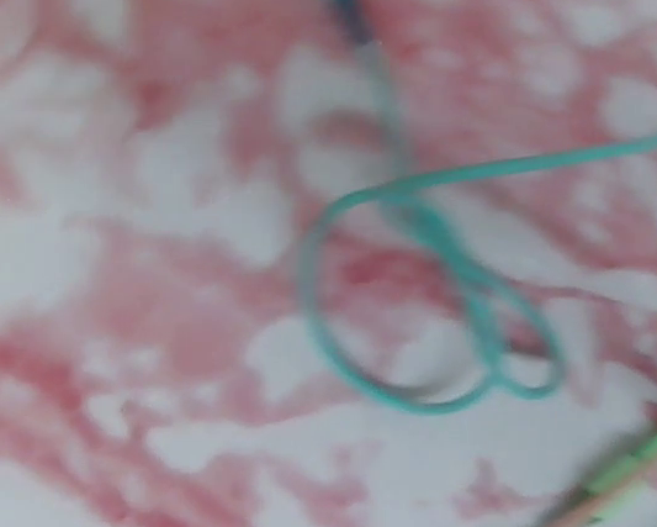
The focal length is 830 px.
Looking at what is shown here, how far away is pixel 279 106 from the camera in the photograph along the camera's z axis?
0.261m

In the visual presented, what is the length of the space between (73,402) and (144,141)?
0.082 m

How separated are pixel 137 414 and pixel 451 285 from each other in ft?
0.346

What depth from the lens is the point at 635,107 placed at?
11.09 inches

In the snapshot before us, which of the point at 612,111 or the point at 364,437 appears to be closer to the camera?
the point at 364,437

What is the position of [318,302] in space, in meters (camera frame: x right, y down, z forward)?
(-0.003, 0.012, 0.255)

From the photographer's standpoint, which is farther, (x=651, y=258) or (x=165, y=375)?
(x=651, y=258)

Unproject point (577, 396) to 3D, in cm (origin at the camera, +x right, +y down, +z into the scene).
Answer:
(8.1, 4.4, 26.4)

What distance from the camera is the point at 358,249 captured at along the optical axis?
259 mm

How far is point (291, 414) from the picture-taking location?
0.249m

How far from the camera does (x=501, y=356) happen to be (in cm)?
26.1

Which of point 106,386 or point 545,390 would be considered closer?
point 106,386

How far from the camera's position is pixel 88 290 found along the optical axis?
24.4 centimetres

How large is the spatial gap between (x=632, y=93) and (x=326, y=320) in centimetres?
13.8

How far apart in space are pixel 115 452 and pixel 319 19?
0.151 meters

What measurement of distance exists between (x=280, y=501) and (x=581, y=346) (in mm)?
110

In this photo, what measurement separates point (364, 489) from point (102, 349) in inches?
3.53

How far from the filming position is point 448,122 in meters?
0.269

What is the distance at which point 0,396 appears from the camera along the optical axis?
23.6cm

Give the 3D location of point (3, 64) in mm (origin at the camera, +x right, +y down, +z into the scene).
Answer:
(-107, -63, 248)

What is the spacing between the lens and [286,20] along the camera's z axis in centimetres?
26.5
